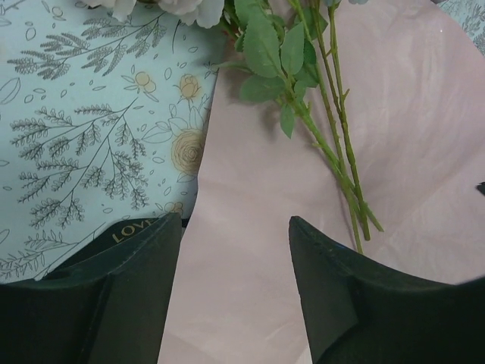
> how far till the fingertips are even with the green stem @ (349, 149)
15.9 cm.
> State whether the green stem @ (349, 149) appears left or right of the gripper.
Right.
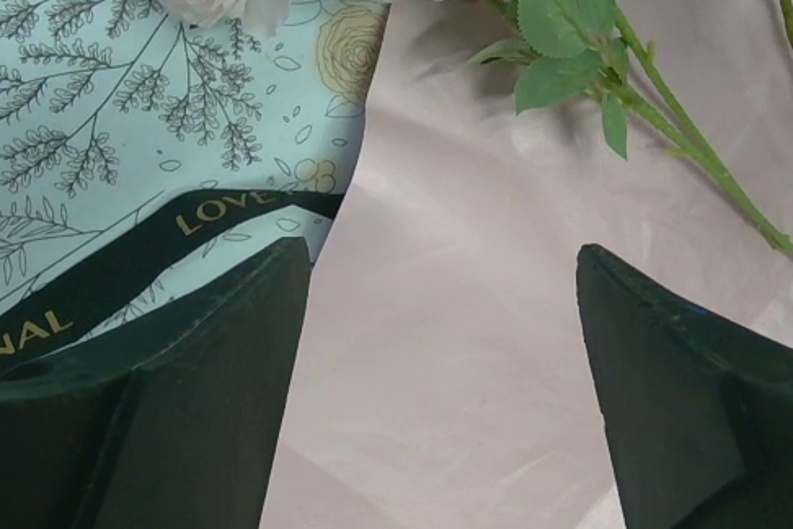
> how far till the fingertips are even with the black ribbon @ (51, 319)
1.8 cm.
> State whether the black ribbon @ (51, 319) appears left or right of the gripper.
Left.
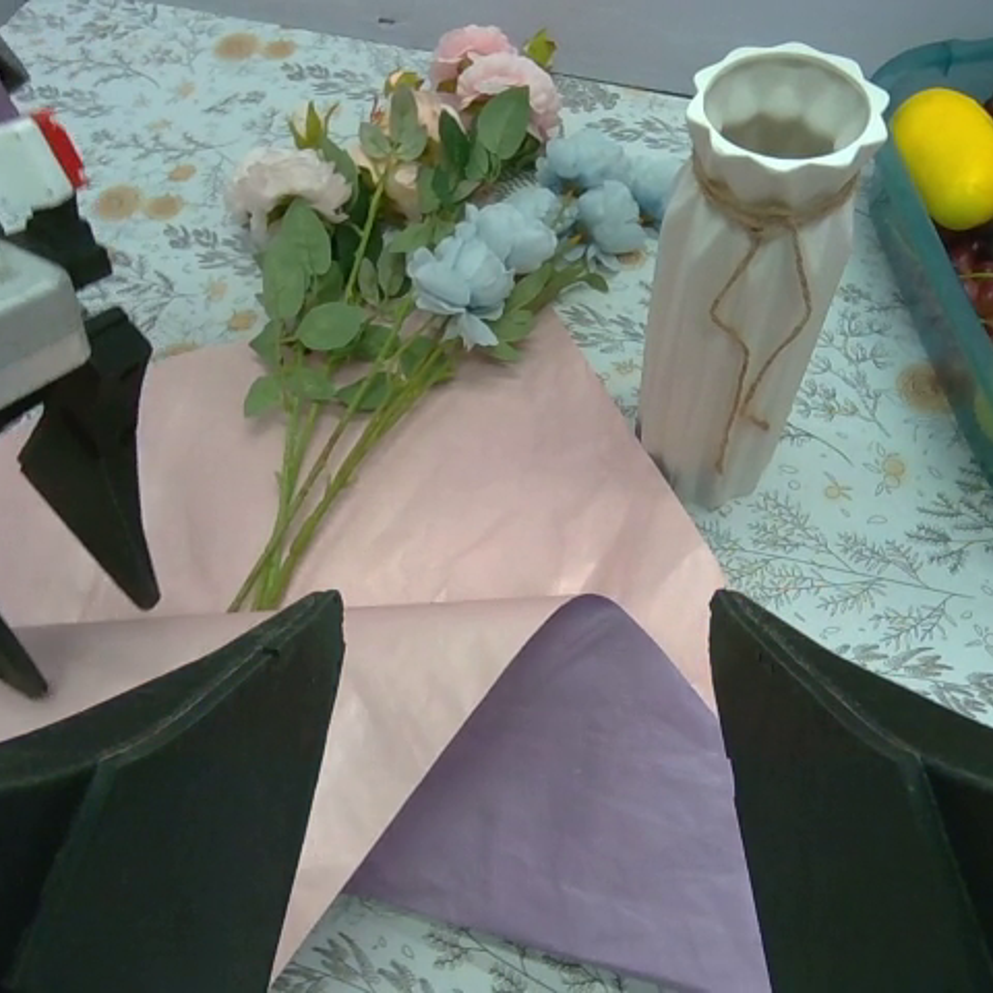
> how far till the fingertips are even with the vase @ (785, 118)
23.8 cm.
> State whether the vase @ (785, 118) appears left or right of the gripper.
Right.
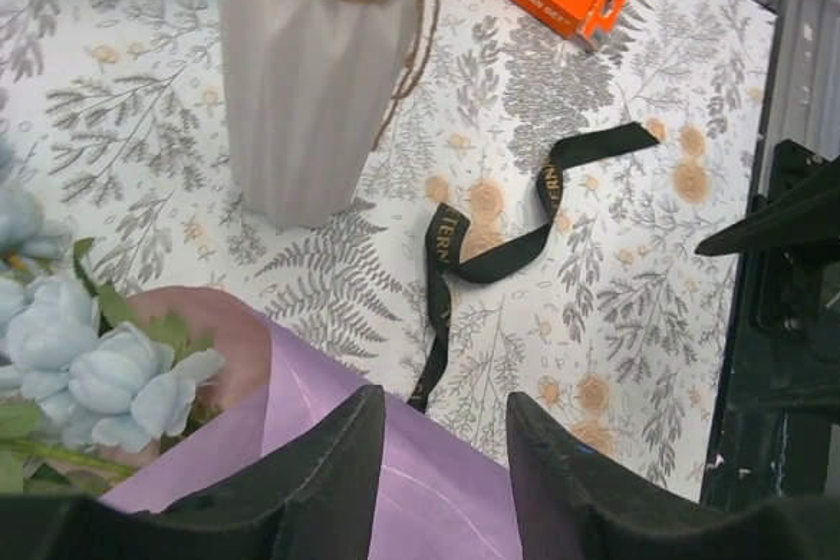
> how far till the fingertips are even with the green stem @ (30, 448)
5.5 cm.
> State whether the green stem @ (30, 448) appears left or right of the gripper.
Left.
